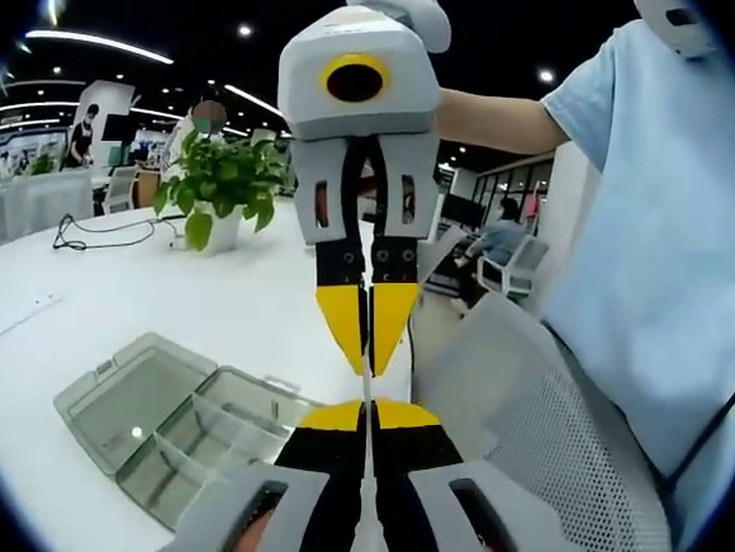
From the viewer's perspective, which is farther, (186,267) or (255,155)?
(255,155)

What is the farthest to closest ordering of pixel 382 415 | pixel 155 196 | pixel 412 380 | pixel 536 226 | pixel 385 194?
pixel 536 226
pixel 155 196
pixel 412 380
pixel 385 194
pixel 382 415

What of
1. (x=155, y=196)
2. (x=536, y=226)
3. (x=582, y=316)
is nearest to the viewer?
(x=582, y=316)

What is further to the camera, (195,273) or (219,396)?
(195,273)

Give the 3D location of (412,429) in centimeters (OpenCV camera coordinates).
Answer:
(1.5, 5.1, 7.7)

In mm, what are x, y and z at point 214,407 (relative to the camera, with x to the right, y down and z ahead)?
(-142, 122, 197)

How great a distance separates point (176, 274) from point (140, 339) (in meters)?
0.27

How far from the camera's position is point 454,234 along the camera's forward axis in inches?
52.44

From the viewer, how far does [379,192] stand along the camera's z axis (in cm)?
13.7

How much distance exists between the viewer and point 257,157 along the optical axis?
22.17 inches

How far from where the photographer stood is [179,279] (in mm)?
417

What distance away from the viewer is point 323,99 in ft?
0.32

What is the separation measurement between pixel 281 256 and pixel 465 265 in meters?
2.41

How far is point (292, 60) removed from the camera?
0.08 meters

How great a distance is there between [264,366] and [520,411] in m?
0.29

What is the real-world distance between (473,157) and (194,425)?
619.8 cm

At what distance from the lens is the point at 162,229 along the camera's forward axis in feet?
2.16

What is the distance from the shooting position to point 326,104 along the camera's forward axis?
10.1cm

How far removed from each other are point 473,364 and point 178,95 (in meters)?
5.96

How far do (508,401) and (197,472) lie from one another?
288mm

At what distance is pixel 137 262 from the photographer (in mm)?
422

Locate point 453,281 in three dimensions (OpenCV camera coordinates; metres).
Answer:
(0.937, 0.053, 2.826)

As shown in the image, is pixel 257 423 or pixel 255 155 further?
pixel 255 155
